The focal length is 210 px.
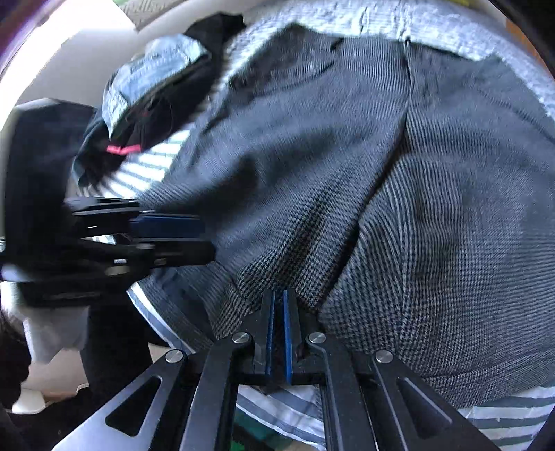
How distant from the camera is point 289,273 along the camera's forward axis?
11.8cm

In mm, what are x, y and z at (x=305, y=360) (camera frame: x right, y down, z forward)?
(10, 42, 66)

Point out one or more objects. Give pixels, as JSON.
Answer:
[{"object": "pale wall", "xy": [80, 45]}]

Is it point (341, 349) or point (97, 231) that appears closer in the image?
point (341, 349)

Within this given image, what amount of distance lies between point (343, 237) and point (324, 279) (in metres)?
0.023

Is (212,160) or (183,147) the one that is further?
(183,147)

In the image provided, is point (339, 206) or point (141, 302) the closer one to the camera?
point (339, 206)

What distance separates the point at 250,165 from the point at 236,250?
0.236 ft

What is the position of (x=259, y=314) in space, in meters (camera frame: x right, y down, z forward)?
(-0.008, 0.034, 0.095)

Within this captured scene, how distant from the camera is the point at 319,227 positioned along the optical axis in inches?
4.59

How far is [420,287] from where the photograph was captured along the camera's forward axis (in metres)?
0.090

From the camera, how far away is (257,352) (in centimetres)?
7.0

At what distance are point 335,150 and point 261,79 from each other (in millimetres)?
162

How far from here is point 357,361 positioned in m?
0.065

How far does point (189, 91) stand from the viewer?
26.3 centimetres

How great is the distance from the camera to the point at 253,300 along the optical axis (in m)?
0.119

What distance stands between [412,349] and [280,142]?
0.169 m

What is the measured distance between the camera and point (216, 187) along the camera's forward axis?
170mm
